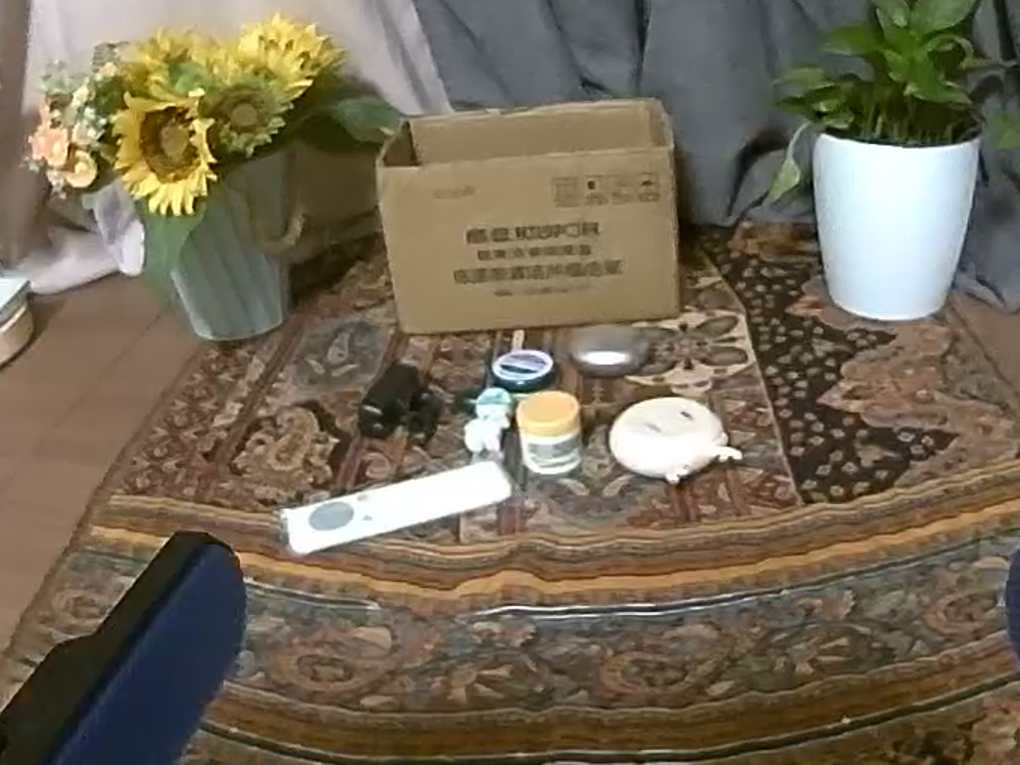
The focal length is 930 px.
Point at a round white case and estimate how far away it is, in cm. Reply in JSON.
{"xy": [665, 438], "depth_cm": 54.8}
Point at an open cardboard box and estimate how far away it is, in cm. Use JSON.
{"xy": [534, 221], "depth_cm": 71.2}
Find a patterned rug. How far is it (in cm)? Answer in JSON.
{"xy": [609, 663], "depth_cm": 42.7}
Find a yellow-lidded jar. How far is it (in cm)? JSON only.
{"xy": [549, 434], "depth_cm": 56.8}
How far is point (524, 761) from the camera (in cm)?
37.3
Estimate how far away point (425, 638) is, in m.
0.445
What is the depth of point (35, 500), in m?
0.552
